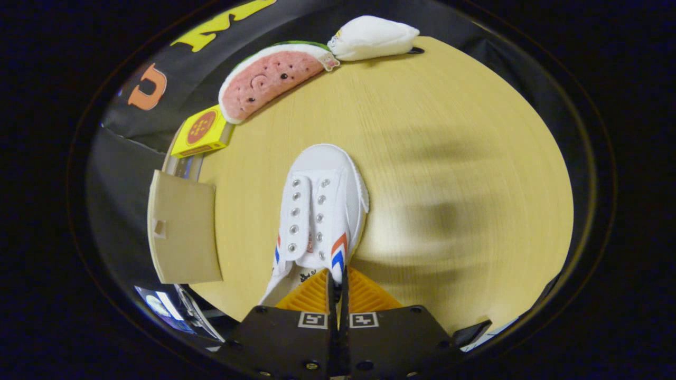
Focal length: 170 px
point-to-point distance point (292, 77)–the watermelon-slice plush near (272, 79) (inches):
1.6
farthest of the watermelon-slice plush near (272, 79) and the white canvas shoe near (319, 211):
watermelon-slice plush
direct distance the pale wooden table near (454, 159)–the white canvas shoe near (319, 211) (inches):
6.4
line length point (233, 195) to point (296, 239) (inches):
9.2
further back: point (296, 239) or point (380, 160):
point (380, 160)
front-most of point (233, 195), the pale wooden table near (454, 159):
pale wooden table near (454, 159)
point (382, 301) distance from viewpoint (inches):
3.4
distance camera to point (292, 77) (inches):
9.9
